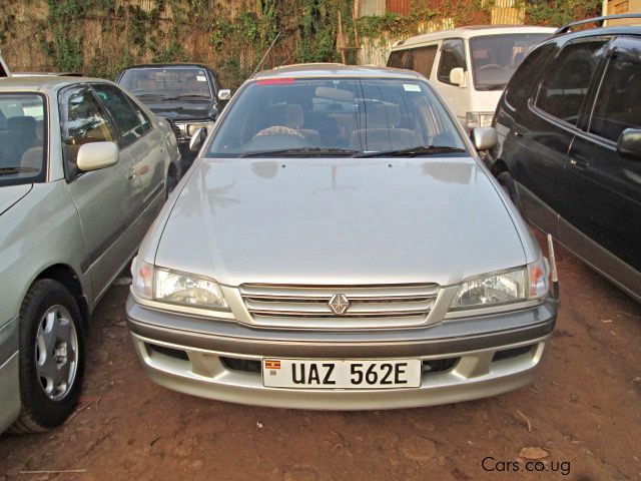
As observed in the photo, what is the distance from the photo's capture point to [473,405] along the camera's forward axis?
2717 mm

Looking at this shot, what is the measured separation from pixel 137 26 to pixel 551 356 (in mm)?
16272

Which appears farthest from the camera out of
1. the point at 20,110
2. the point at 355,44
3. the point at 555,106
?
the point at 355,44

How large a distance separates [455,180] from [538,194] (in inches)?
61.7

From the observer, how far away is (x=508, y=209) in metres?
2.66

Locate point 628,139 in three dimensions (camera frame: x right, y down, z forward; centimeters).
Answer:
(161, -53, 298)

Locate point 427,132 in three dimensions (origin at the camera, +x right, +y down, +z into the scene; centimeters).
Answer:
(64, -65, 344)

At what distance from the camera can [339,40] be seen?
663 inches

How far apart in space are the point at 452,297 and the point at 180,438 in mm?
1339

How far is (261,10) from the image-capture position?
54.8 feet

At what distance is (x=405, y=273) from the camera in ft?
7.12

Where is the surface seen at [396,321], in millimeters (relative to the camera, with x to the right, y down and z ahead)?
(288, 308, 2174)

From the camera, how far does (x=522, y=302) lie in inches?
90.4

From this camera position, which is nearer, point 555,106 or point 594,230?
point 594,230

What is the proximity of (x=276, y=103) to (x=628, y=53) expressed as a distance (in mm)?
2159

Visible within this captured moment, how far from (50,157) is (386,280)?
1.94 m

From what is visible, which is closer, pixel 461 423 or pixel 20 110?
pixel 461 423

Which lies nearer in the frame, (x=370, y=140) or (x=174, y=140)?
(x=370, y=140)

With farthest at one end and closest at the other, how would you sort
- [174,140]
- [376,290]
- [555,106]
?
1. [174,140]
2. [555,106]
3. [376,290]

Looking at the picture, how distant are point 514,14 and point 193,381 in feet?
51.7

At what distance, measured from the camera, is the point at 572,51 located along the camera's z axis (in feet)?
13.8

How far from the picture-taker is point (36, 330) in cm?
241

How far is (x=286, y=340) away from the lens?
213 centimetres
